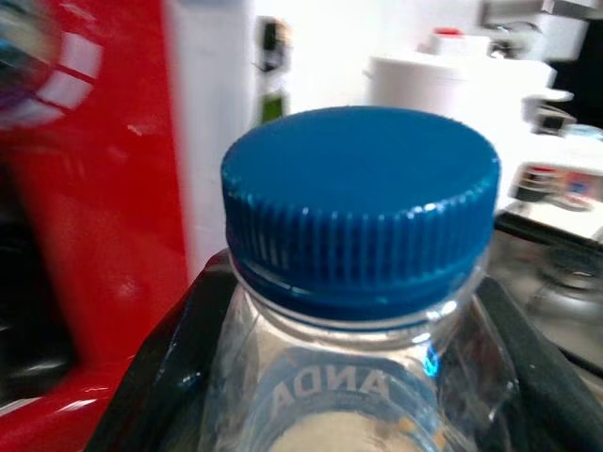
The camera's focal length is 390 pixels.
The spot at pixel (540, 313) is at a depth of 0.38 metres.
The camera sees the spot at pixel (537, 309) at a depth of 0.38 metres.
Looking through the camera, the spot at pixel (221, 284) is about 0.07 metres away.
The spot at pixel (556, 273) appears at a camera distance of 0.41 metres.
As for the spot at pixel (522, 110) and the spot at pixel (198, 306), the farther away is the spot at pixel (522, 110).
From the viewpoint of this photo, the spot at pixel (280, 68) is 0.38 metres away.
